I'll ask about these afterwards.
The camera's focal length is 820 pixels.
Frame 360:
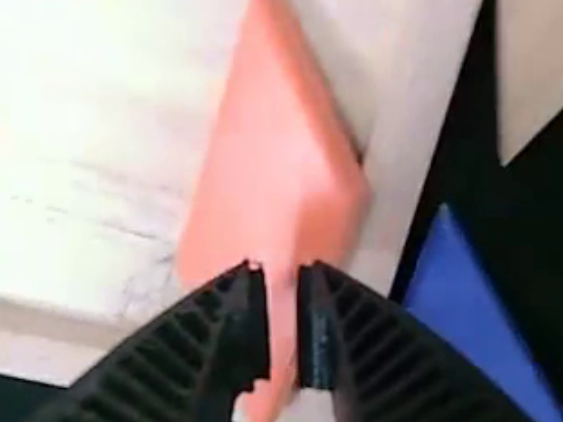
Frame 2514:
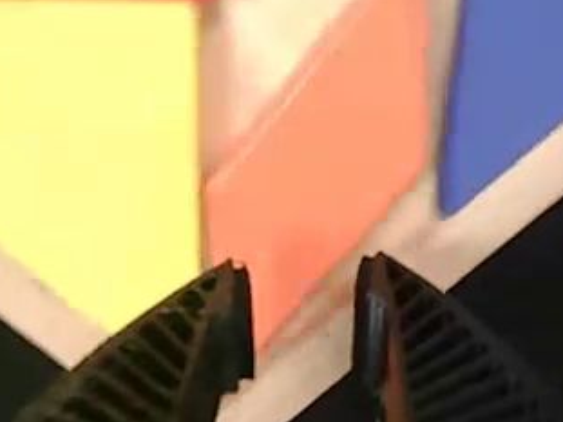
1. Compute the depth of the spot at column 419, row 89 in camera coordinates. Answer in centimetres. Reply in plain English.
Looking through the camera, the spot at column 419, row 89 is about 13.3 centimetres away.
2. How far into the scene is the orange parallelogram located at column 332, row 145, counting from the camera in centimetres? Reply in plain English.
The distance between the camera and the orange parallelogram located at column 332, row 145 comes out to 13.6 centimetres.
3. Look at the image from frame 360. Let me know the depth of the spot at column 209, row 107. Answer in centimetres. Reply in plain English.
Along the camera's viewing axis, the spot at column 209, row 107 is 13.7 centimetres out.
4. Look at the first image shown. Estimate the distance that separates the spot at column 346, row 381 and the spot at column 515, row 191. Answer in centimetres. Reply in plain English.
Straight-line distance, the spot at column 346, row 381 to the spot at column 515, row 191: 5.5 centimetres.
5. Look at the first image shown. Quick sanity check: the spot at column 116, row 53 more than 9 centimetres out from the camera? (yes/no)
Yes
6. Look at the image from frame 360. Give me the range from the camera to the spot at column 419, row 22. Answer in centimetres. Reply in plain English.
Along the camera's viewing axis, the spot at column 419, row 22 is 12.3 centimetres out.
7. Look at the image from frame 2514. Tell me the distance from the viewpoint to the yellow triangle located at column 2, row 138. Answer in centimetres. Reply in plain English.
Along the camera's viewing axis, the yellow triangle located at column 2, row 138 is 13.3 centimetres out.
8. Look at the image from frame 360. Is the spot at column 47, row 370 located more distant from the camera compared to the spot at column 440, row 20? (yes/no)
Yes
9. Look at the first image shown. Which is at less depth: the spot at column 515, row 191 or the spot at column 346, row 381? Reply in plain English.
Comparing the spot at column 515, row 191 with the spot at column 346, row 381, the nearer to the camera is the spot at column 346, row 381.
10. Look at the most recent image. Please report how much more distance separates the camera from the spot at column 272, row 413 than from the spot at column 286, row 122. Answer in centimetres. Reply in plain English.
Behind the spot at column 286, row 122, at a greater camera distance, sits the spot at column 272, row 413, by 2.2 centimetres.
